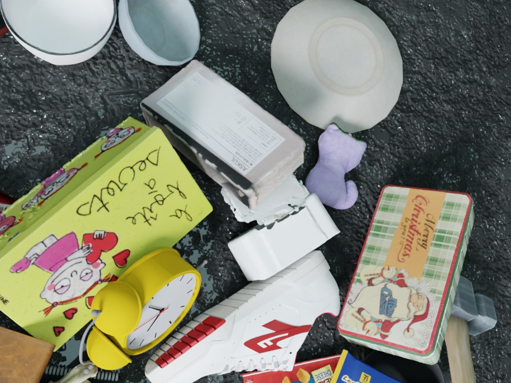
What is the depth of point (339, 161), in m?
0.666
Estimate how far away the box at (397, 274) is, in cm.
63.9
